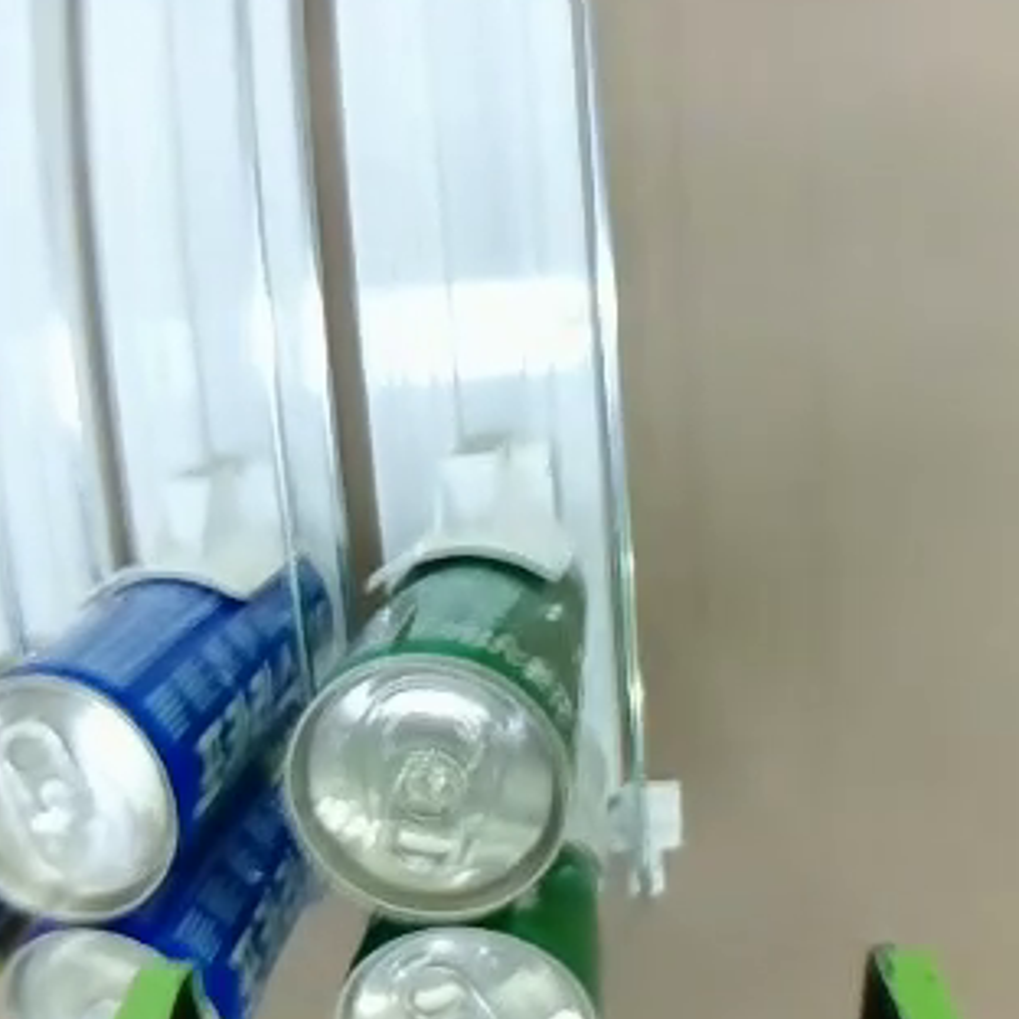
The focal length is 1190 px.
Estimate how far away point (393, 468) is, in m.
0.33
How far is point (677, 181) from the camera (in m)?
0.31
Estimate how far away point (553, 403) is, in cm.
32.0
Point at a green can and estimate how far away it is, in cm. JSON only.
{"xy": [432, 756], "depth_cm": 20.5}
